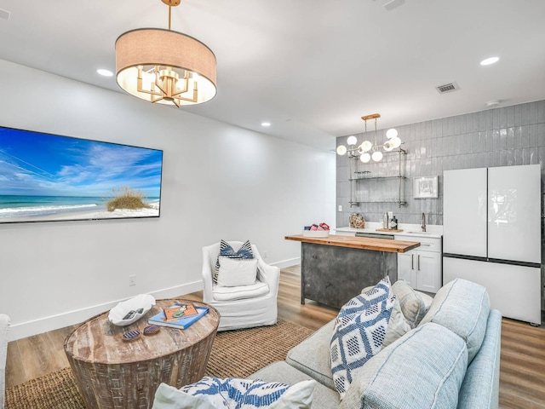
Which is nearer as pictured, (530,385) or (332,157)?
(530,385)

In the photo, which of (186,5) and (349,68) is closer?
(186,5)

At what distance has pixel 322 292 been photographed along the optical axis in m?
3.58

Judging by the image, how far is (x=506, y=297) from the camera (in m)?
3.40

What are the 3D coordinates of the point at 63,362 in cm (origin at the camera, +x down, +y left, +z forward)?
(132, 175, 240)

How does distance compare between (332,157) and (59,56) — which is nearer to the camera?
(59,56)

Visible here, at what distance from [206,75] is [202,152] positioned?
9.02 feet

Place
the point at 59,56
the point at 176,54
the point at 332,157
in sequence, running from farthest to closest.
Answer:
1. the point at 332,157
2. the point at 59,56
3. the point at 176,54

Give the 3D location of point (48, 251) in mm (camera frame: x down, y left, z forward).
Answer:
(492, 2336, 2988)

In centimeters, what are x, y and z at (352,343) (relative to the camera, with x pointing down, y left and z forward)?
(61, -35, 127)

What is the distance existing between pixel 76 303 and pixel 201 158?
7.89 ft

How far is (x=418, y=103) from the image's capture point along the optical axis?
3791 millimetres

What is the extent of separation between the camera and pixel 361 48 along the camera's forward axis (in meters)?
2.47

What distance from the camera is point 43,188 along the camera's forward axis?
2902 mm

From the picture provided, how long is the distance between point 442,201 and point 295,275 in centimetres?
272

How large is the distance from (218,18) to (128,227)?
2632 millimetres

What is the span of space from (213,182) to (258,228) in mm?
1279

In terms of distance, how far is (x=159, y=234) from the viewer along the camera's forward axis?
388 centimetres

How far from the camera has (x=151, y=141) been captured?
377cm

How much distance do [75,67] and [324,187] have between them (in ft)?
17.6

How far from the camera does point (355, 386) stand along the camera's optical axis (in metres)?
0.78

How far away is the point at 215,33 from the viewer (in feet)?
7.48

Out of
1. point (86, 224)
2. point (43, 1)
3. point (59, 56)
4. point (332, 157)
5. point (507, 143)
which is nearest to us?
point (43, 1)
